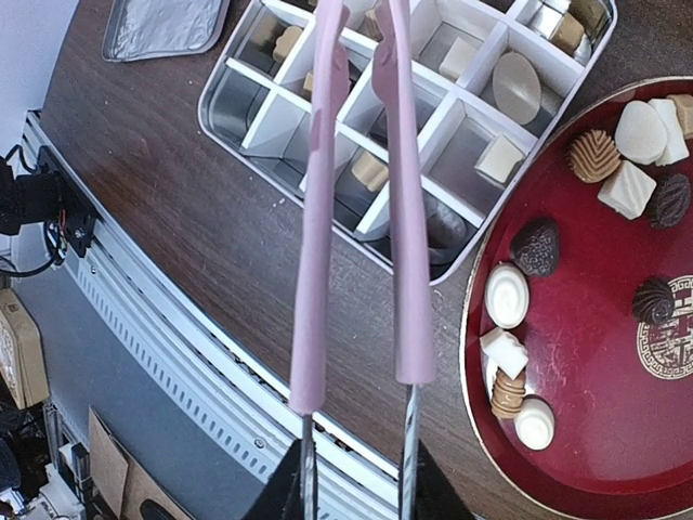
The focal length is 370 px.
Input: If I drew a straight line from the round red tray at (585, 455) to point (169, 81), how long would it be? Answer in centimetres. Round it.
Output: 46 centimetres.
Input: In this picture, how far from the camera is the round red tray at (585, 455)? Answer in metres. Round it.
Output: 0.20 metres.
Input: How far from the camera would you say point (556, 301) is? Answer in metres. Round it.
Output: 0.20 metres.
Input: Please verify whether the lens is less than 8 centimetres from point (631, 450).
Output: No.
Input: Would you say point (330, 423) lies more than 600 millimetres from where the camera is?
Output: No.
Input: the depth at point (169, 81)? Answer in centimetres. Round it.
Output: 28 centimetres.
